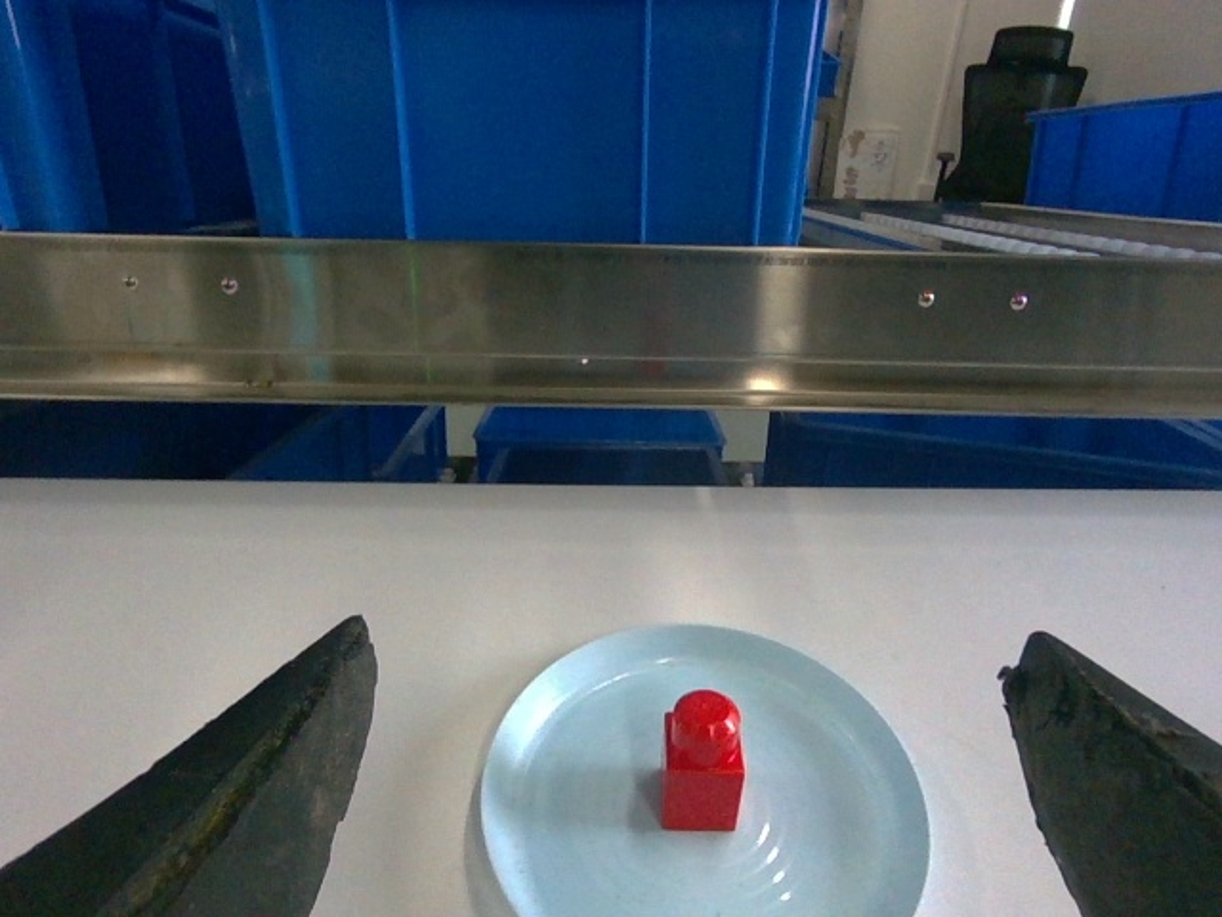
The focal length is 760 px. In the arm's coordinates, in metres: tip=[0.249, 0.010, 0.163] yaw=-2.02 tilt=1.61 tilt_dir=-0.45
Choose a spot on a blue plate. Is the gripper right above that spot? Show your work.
Blue plate: pixel (575, 805)
Where the gripper would land: below the image
Offset right in the image ≈ -0.028 m
Offset up in the image ≈ 0.138 m
Image right, in the arm's axes = (cos(yaw), sin(yaw)) = (cos(-2.02), sin(-2.02)) = (-0.434, -0.901)
Image up, in the arm's axes = (-sin(yaw), cos(yaw)) = (0.901, -0.434)
Move = offset right × image right + offset up × image up = -0.028 × (-0.434, -0.901) + 0.138 × (0.901, -0.434) = (0.136, -0.035) m
Target = tip + move = (0.249, 0.010) + (0.136, -0.035) = (0.385, -0.025) m
Distance to move = √(0.136² + (-0.035)²) = 0.140 m
Lined up (within 0.02 m)? 0.140 ≥ 0.02, so no
